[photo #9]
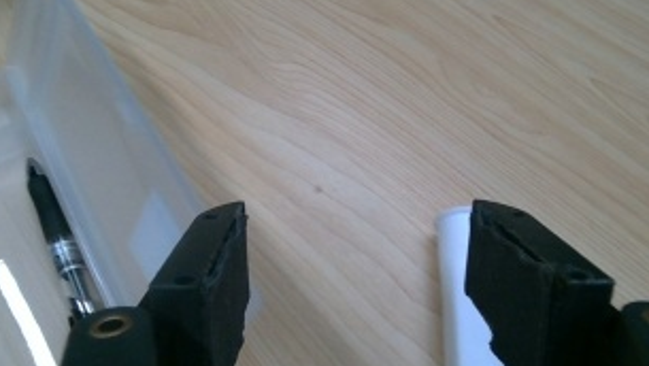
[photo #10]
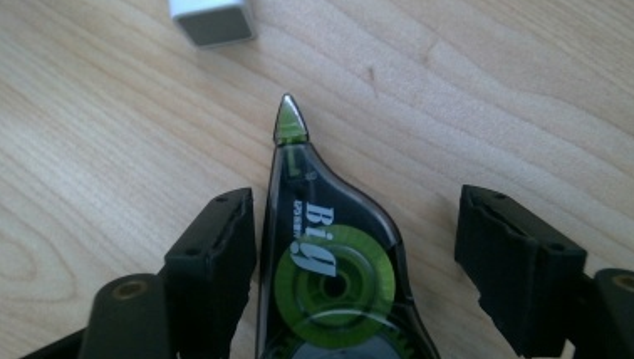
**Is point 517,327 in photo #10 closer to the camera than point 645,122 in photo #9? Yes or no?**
Yes.

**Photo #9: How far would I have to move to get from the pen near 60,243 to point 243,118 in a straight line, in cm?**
11.2

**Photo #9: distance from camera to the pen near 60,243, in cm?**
20.3

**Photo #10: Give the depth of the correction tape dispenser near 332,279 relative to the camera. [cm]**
9.0

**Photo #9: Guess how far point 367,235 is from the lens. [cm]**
22.3

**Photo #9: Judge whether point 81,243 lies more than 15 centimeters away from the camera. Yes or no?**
Yes.

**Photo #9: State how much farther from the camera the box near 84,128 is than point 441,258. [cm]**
5.0

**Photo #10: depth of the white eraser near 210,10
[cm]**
9.6

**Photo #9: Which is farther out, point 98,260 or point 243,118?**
point 243,118

